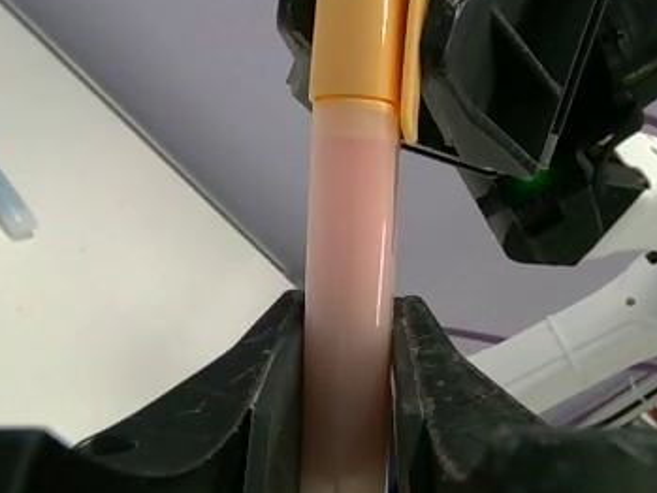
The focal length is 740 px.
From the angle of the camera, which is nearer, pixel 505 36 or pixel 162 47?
pixel 505 36

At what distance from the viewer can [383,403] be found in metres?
0.088

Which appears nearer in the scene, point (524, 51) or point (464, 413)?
point (464, 413)

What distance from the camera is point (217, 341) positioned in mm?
659

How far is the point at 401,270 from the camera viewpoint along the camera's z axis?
2.794 ft

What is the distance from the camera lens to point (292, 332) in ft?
0.395

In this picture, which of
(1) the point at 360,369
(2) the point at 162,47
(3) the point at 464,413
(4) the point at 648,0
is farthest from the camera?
(2) the point at 162,47

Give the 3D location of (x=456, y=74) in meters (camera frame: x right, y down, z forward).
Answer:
(0.024, -0.032, 0.134)

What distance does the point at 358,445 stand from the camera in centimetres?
7.4

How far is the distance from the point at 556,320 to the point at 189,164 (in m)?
0.485

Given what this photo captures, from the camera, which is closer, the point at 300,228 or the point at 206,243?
the point at 206,243

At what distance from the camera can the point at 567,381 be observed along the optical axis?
0.493 m

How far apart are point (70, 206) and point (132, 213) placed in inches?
2.66

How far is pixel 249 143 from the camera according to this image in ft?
2.700

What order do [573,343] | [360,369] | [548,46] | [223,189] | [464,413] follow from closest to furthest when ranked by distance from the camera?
[464,413] → [360,369] → [548,46] → [573,343] → [223,189]

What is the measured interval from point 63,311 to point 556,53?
459 millimetres

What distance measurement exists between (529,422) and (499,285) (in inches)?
30.51

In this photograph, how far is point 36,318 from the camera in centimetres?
53.3

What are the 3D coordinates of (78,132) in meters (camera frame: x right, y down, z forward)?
(-0.234, -0.107, 0.705)

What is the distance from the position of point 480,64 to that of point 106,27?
73.3 centimetres

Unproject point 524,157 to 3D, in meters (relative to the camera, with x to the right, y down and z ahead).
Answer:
(0.048, -0.022, 0.178)

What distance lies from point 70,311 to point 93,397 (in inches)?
2.87

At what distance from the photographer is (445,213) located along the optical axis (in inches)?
31.95
